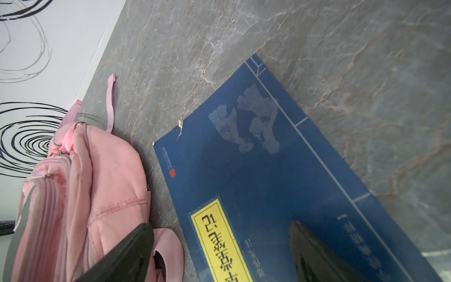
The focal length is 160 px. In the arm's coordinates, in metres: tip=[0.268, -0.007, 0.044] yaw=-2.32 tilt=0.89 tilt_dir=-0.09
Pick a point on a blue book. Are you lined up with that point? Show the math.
Blue book: pixel (279, 214)
Where the gripper would land, going straight down: (239, 220)
Error right in the picture ≈ 0.028 m
Error up in the picture ≈ 0.007 m
Picture right, in the arm's axes = (cos(yaw), sin(yaw)) = (cos(-2.32), sin(-2.32)) = (-0.681, -0.732)
Picture up, in the arm's axes = (-sin(yaw), cos(yaw)) = (0.732, -0.681)
Move = error right × picture right + error up × picture up = 0.028 × (-0.681, -0.732) + 0.007 × (0.732, -0.681) = (-0.014, -0.025) m
New position = tip + move = (0.268, -0.007) + (-0.014, -0.025) = (0.254, -0.032) m
Distance to move = √((-0.014)² + (-0.025)²) = 0.029 m
Lined up (within 0.02 m)? 0.029 ≥ 0.02, so no
